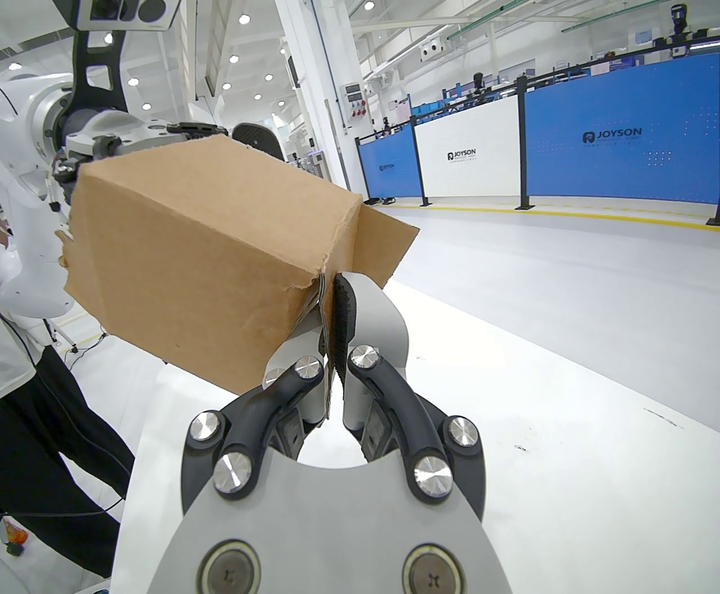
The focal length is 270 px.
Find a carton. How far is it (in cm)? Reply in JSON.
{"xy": [196, 242], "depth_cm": 8.6}
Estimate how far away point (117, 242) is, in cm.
9.2
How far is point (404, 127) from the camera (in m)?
3.518
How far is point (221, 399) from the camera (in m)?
0.483
